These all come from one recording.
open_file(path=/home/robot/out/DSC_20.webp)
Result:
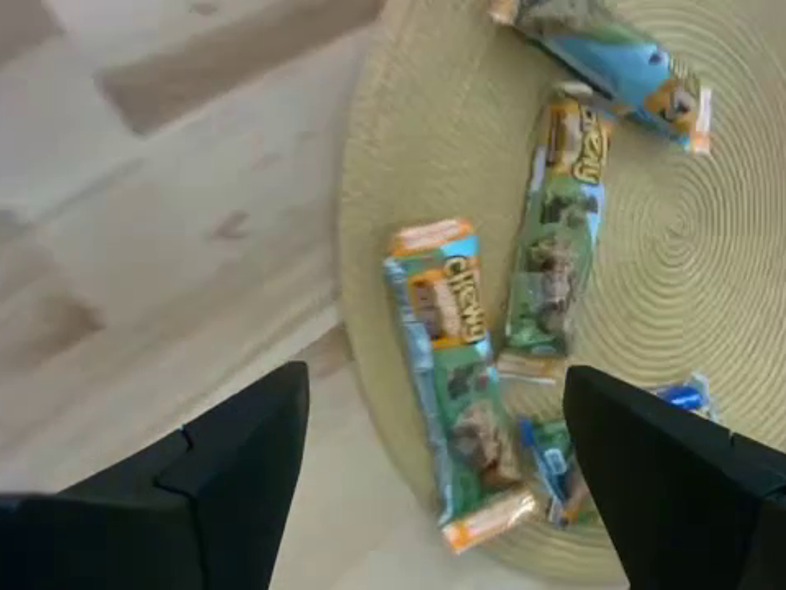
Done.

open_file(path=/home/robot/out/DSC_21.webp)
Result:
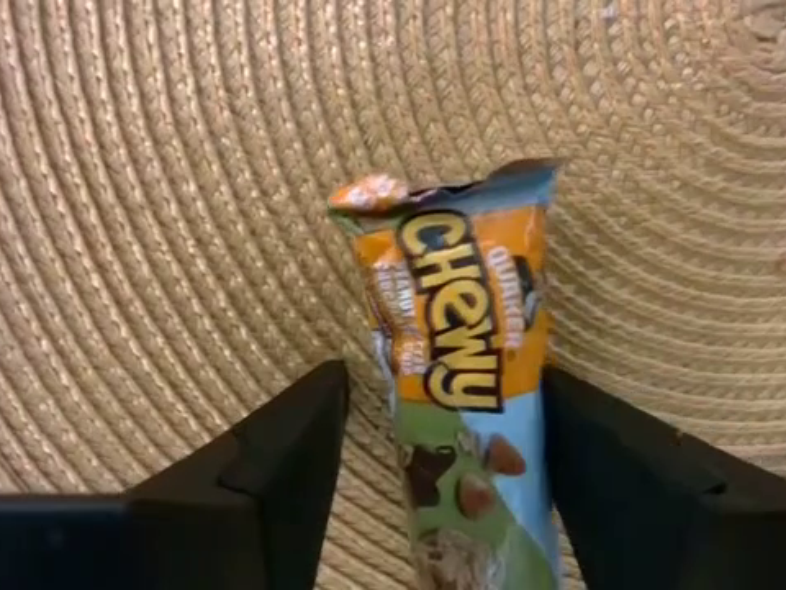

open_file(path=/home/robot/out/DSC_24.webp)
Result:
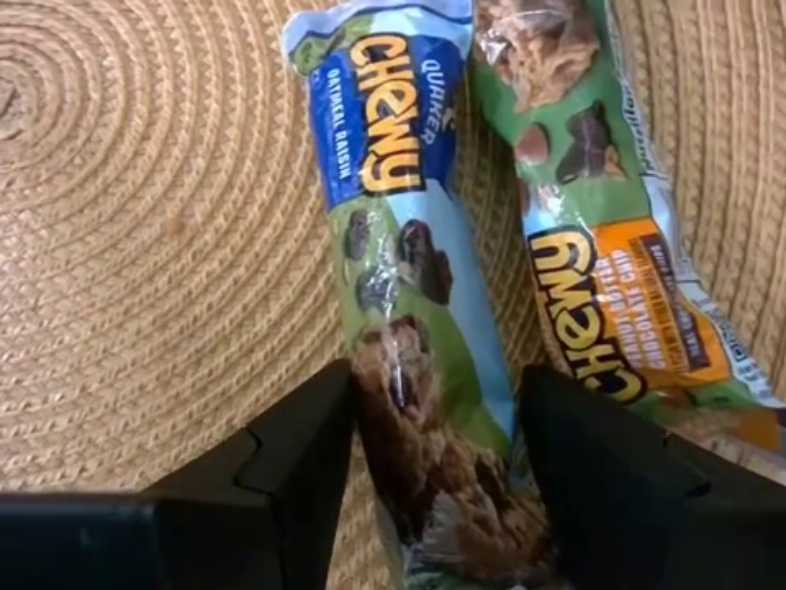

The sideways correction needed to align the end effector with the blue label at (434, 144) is 4 millimetres left.
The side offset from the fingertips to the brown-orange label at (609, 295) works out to 27 millimetres right.
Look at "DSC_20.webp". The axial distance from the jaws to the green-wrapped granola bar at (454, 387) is 96 millimetres.
